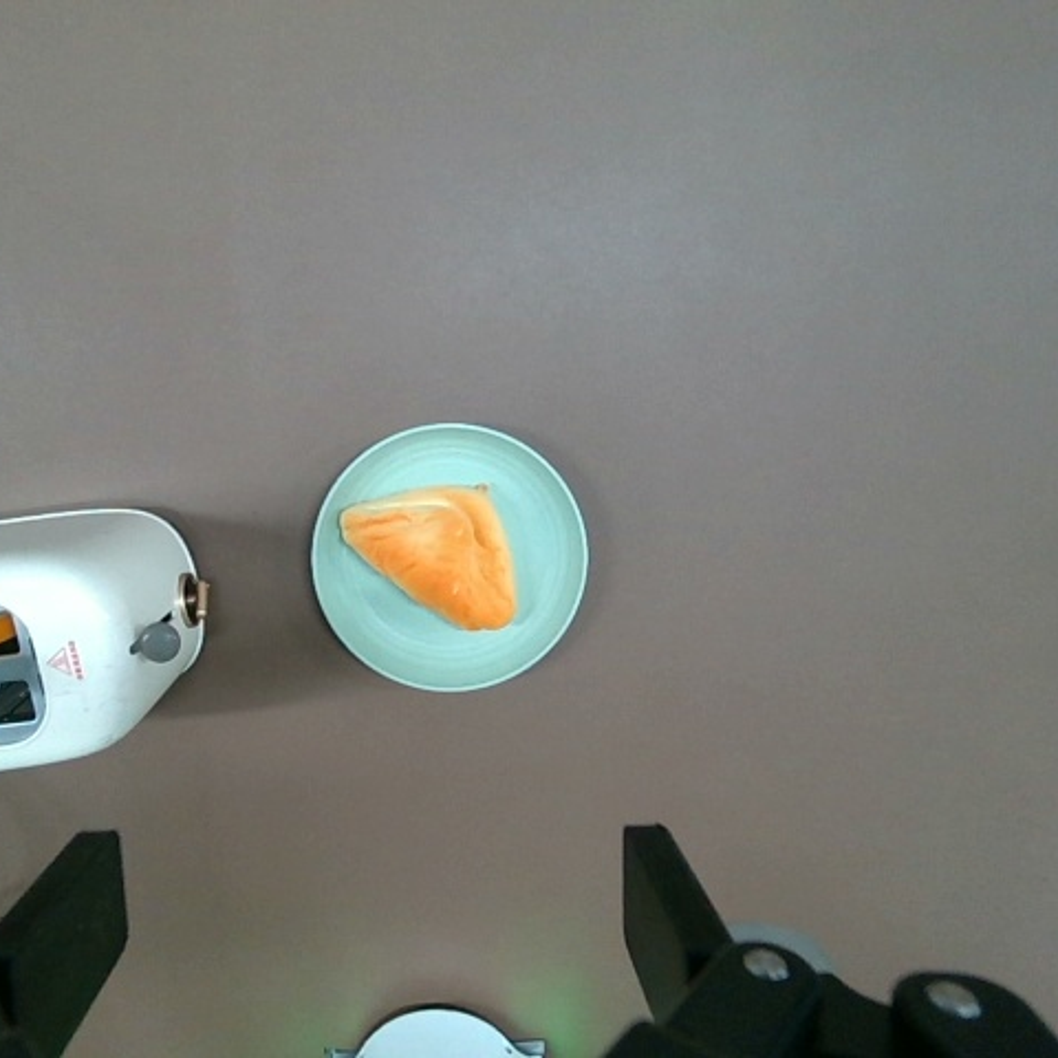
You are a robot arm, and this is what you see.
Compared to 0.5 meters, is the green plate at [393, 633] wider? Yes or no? no
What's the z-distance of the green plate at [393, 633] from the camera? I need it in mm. about 640 millimeters
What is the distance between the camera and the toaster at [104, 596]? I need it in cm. about 49.2 centimeters
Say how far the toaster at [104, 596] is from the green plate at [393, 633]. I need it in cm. about 22.2 centimeters
